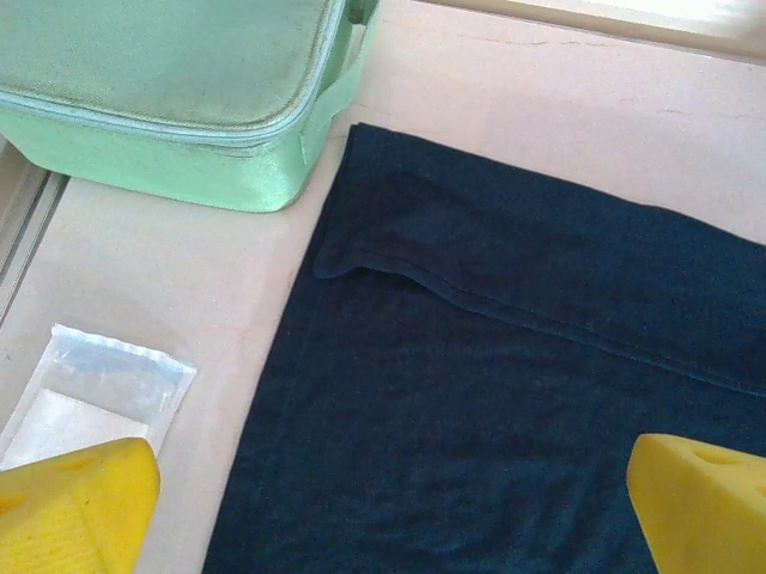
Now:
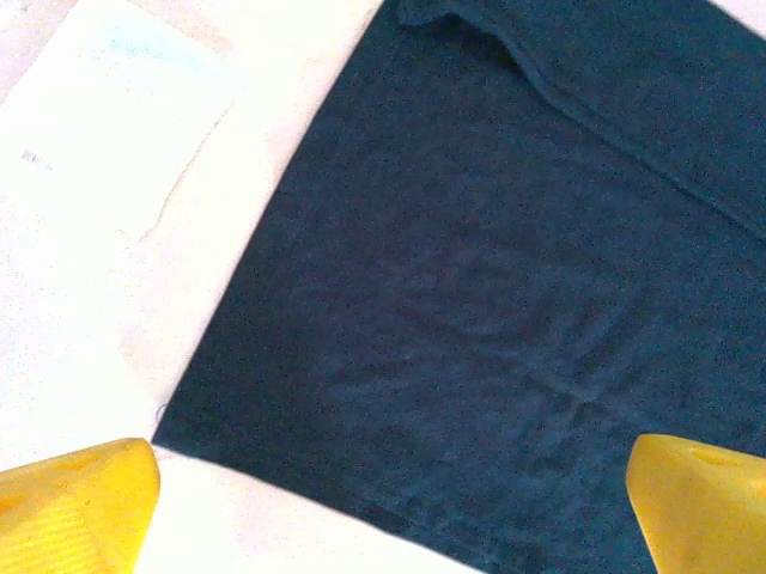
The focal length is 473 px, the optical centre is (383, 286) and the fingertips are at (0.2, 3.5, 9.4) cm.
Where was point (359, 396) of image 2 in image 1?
out of view
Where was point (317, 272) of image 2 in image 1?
[286, 526]
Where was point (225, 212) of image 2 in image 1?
[194, 490]
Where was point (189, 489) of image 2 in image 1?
out of view
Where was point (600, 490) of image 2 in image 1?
out of view
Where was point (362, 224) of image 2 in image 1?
[317, 469]
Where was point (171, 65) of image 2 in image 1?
[132, 372]
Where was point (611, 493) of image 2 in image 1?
out of view
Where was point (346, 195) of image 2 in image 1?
[299, 446]
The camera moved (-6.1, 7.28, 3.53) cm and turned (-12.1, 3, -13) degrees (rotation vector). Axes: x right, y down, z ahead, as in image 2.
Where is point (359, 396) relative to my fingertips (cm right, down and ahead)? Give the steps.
Match in image 1: out of view, so can't triangulate
Estimated depth ≈ 26.0 cm
Right of the camera = (x - centre x) · depth / focal length = (359 - 383) · 26.0 / 473 = -1.3 cm
Down from the camera = (y - centre y) · depth / focal length = (396 - 286) · 26.0 / 473 = 6.0 cm
From the fingertips = (right, down, depth) - fingertips = (-1.3, 6.0, 26.0) - (0.2, 3.5, 9.4) = (-1.5, 2.5, 16.6) cm
Between the fingers? no
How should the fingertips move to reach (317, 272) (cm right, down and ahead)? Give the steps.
Match in image 1: (286, 526)
Lens distortion: small
With the camera's turn undone = (286, 526) rotated by (12.1, -3, 13) degrees = (230, 386)
Shift in y = 386 - 272 = 114 px
Pixels from centre = 386 - 286 = 100 px
Depth = (focal length · move down - pixels from centre · move ahead) / shift = (473 · 7.28 - 100 · 3.53) / 114 = (3443.44 - 353) / 114 = 3090.44 / 114 = 27.1 cm
Right of the camera = (x - centre x) · depth / focal length = (317 - 383) · 27.1 / 473 = -3.8 cm
Down from the camera = (y - centre y) · depth / focal length = (272 - 286) · 27.1 / 473 = -0.8 cm
From the fingertips = (right, down, depth) - fingertips = (-3.8, -0.8, 27.1) - (0.2, 3.5, 9.4) = (-4.0, -4.3, 17.7) cm
Between the fingers? no
